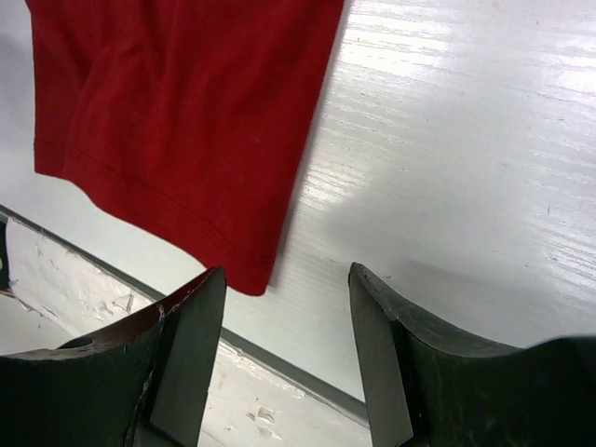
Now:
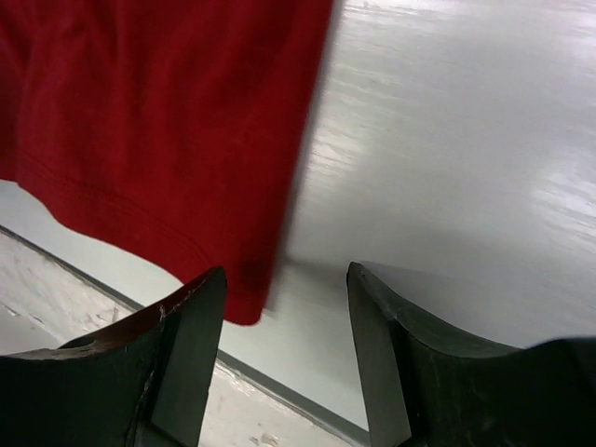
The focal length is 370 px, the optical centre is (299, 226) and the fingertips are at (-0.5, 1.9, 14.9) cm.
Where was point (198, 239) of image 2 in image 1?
[217, 222]
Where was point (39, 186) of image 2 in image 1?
[83, 176]
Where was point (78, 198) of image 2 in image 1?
[117, 187]
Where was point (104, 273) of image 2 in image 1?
[126, 260]
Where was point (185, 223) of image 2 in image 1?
[207, 209]
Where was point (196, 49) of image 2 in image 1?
[229, 67]
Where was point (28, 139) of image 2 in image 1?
[79, 137]
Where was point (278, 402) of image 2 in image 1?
[275, 376]
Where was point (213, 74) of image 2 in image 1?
[240, 87]
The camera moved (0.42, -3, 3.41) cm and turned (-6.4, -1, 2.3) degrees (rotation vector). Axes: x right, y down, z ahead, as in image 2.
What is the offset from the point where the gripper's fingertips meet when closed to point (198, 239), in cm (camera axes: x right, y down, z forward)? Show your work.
Match in image 1: (217, 222)
Lens distortion: small
Without the rotation = (217, 222) rotated by (6.4, 1, -2.3) degrees = (222, 184)
Parallax in y = 184 - 239 = -55 px
Pixels from centre = 184 - 226 = -42 px
Depth = (focal length × move down - pixels from centre × move ahead) / parallax = (370 × (-3) - (-42) × 3.41) / (-55) = (-1110 - (-143.22)) / (-55) = -966.78 / (-55) = 17.6 cm
Right of the camera = (x - centre x) × depth / focal length = (198 - 299) × 17.6 / 370 = -4.8 cm
Down from the camera = (y - centre y) × depth / focal length = (239 - 226) × 17.6 / 370 = 0.6 cm
Offset = (right, down, depth) - fingertips = (-4.8, 0.6, 17.6) - (-0.5, 1.9, 14.9) = (-4.3, -1.3, 2.7) cm
If I closed now, would that point be between the fingertips? no
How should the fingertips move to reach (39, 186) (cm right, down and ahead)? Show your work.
Match in image 1: (83, 176)
Lens distortion: small
Without the rotation = (83, 176) rotated by (6.4, 1, -2.3) degrees = (85, 143)
Parallax in x = 85 - 39 = 46 px
Pixels from centre = 85 - 299 = -214 px
Depth = (focal length × move right - pixels from centre × move ahead) / parallax = (370 × 0.42 - (-214) × 3.41) / 46 = (155.4 - (-729.74)) / 46 = 885.14 / 46 = 19.2 cm
Right of the camera ≈ -13.7 cm
Down from the camera ≈ -2.1 cm
Offset = (right, down, depth) - fingertips = (-13.7, -2.1, 19.2) - (-0.5, 1.9, 14.9) = (-13.2, -4.0, 4.3) cm
If I closed now, would that point be between the fingertips? no
